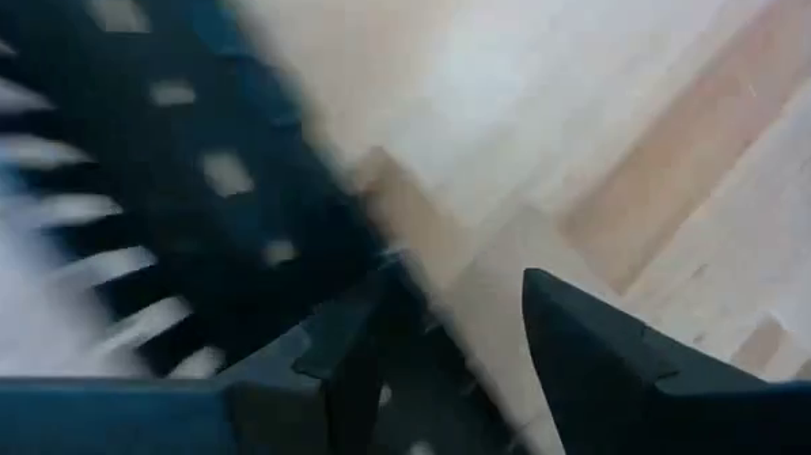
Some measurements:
L/R of the duct at x=179, y=198 w.r.t. gripper: left
approach-axis distance from the fingertips to the duct at x=179, y=198 (meters): 0.010
